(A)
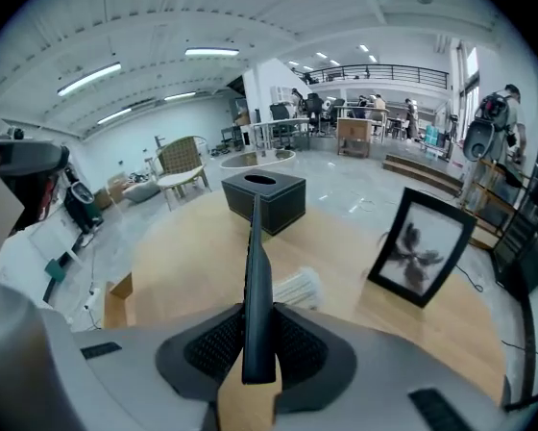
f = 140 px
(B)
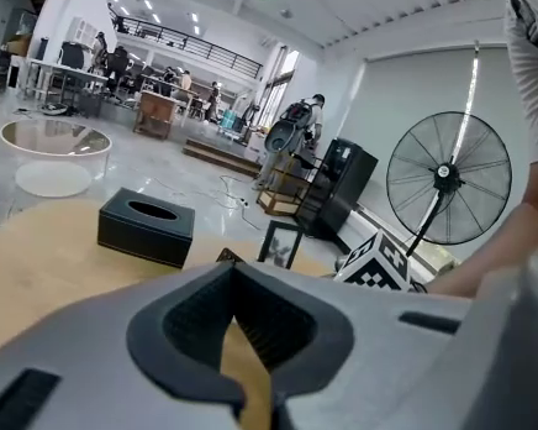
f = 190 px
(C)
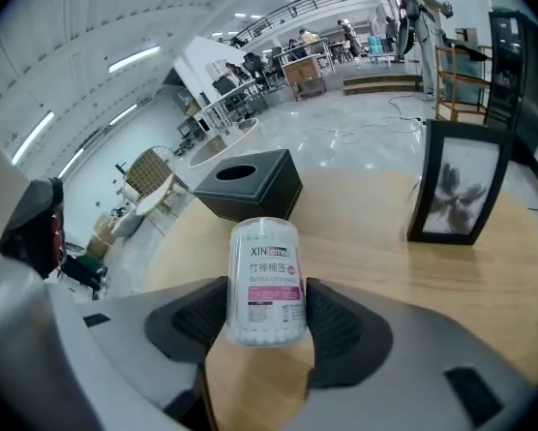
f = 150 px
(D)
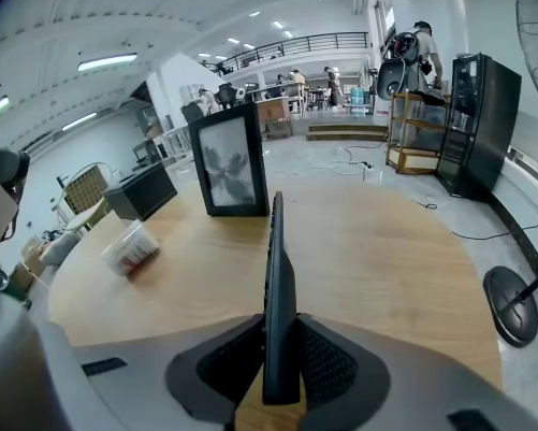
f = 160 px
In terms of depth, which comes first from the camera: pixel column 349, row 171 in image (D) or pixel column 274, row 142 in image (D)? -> Of pixel column 349, row 171 in image (D) and pixel column 274, row 142 in image (D), the one in front from the camera's view is pixel column 349, row 171 in image (D).
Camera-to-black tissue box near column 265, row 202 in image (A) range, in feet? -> Seen from the camera, the black tissue box near column 265, row 202 in image (A) lies at a depth of 0.9 ft.
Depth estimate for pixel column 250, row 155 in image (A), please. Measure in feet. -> The estimated depth of pixel column 250, row 155 in image (A) from the camera is 4.5 ft.
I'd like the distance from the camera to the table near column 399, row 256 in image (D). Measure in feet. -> From the lens, the table near column 399, row 256 in image (D) is about 0.4 ft away.
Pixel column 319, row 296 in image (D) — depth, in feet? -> The z-distance from the camera to pixel column 319, row 296 in image (D) is 0.4 ft.
